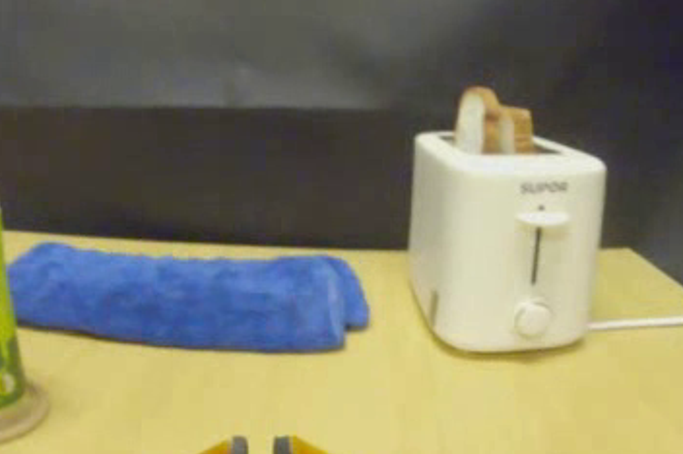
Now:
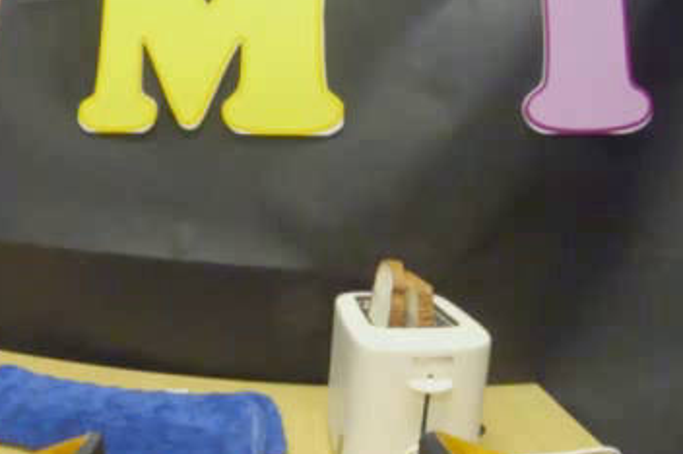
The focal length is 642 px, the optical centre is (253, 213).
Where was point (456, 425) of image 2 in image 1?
[572, 272]
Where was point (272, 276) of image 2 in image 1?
[342, 122]
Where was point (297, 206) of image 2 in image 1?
[366, 40]
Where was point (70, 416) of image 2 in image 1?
[118, 289]
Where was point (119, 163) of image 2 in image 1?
[164, 11]
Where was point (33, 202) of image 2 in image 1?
[75, 66]
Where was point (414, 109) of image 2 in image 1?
out of view
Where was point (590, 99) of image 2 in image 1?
out of view
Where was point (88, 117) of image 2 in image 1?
out of view
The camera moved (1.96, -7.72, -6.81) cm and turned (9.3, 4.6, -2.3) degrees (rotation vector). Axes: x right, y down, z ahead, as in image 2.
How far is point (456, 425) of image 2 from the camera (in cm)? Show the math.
Match in image 1: (572, 272)
Lens distortion: too large to triangulate
Estimated depth ~ 47.7 cm
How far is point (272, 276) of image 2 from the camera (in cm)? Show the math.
Match in image 1: (342, 122)
Lens distortion: too large to triangulate
Estimated depth ~ 75.3 cm
